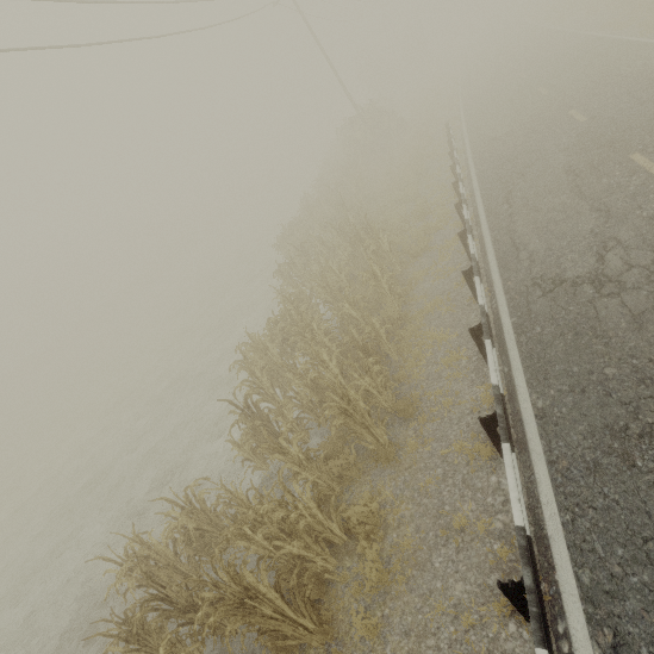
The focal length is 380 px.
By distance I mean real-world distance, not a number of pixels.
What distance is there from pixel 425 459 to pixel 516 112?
17435 millimetres

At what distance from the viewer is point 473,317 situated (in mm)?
8301

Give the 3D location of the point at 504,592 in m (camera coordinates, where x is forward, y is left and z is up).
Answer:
(3.55, -1.72, -2.57)

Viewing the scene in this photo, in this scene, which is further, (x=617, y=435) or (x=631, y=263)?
(x=631, y=263)

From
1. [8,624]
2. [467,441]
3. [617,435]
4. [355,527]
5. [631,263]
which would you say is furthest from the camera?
[8,624]

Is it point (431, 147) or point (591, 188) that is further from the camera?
point (431, 147)

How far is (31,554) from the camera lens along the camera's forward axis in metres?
13.2

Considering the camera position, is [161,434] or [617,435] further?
[161,434]

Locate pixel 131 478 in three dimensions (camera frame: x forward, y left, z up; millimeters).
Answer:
(13057, 6562, -5113)

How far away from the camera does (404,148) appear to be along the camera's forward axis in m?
24.8

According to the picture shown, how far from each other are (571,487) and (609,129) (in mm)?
11019

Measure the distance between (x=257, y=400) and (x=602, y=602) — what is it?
21.8 ft

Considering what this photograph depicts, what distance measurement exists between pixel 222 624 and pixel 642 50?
21.8 m

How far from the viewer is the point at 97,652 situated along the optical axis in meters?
7.78

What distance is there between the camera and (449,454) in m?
6.06

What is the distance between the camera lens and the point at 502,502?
16.4 ft

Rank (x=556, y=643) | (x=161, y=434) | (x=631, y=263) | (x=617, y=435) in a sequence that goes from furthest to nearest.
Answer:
(x=161, y=434), (x=631, y=263), (x=617, y=435), (x=556, y=643)

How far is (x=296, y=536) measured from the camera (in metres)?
5.44

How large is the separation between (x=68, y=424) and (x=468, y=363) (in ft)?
86.6

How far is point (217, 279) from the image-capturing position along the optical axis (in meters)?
32.0
